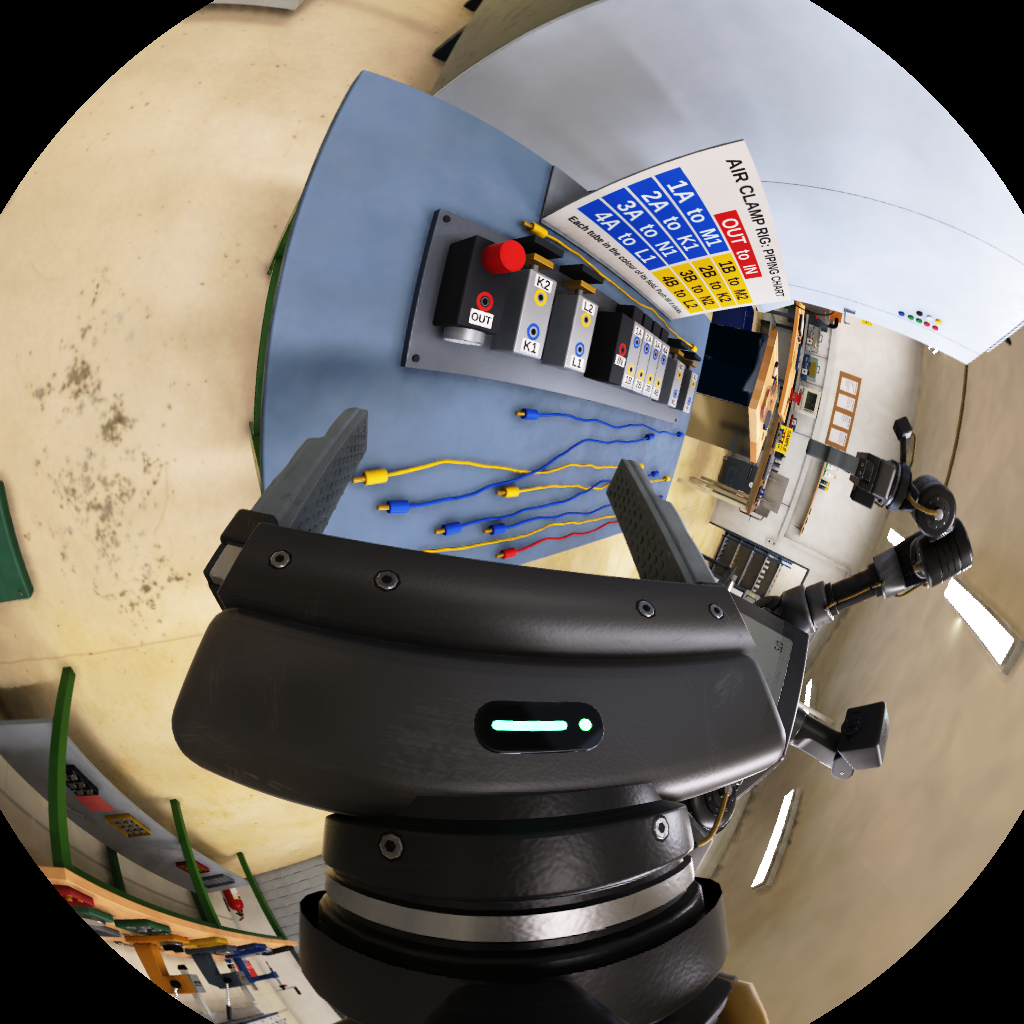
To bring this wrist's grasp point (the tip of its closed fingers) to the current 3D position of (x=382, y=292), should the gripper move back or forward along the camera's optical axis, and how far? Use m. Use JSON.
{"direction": "forward", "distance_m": 0.121}

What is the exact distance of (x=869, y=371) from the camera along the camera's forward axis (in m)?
3.203

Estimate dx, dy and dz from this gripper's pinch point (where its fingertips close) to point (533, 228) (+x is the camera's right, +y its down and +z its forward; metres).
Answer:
(0.032, -0.308, 0.177)

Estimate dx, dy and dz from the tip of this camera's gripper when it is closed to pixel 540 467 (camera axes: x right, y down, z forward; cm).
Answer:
(4.9, -4.0, 37.2)

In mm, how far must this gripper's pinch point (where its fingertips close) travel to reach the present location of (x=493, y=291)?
225

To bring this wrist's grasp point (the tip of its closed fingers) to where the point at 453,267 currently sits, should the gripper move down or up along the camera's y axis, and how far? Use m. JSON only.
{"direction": "up", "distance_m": 0.202}

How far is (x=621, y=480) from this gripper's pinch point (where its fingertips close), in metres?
0.056

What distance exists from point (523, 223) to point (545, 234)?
3.4cm

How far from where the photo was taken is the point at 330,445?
107mm

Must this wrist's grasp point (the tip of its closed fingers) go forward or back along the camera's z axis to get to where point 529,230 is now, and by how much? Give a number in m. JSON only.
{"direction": "forward", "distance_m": 0.181}

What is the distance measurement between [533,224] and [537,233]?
13mm

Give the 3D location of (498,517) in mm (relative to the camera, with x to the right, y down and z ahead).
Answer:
(-19, 8, 496)

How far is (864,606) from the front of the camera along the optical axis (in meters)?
3.081

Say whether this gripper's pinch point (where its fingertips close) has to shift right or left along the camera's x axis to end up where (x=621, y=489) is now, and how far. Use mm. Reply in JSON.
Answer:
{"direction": "right", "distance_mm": 54}

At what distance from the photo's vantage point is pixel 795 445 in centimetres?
439.6

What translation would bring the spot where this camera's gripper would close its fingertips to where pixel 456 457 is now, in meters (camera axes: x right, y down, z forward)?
(-0.058, -0.038, 0.261)

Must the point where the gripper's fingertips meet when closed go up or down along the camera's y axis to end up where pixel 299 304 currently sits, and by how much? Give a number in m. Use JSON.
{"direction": "up", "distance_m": 0.149}

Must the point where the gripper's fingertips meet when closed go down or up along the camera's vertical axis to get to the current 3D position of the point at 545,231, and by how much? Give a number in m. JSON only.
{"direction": "up", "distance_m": 0.313}

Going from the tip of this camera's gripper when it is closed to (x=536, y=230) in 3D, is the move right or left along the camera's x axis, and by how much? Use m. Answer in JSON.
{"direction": "right", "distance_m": 0.036}
